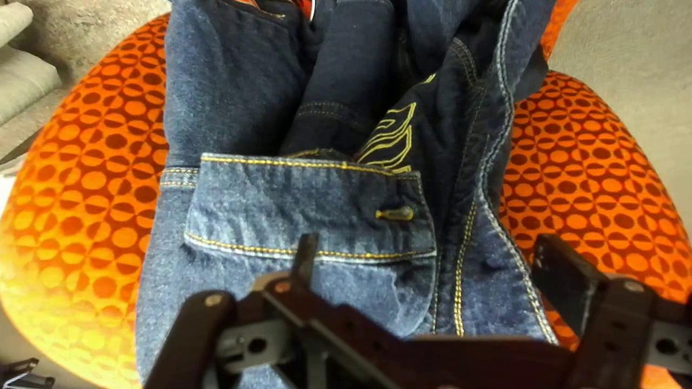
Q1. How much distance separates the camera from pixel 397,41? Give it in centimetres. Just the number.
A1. 34.1

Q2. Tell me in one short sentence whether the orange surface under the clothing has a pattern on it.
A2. Yes, the orange surface has a pattern of darker round shapes.

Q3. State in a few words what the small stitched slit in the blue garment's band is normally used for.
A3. Fastening a button

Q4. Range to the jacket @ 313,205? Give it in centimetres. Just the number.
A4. 17.9

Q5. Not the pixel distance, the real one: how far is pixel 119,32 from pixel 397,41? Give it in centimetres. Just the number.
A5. 114.3

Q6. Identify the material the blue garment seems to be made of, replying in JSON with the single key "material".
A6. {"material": "denim"}

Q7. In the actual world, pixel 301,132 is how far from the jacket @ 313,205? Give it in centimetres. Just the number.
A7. 10.6

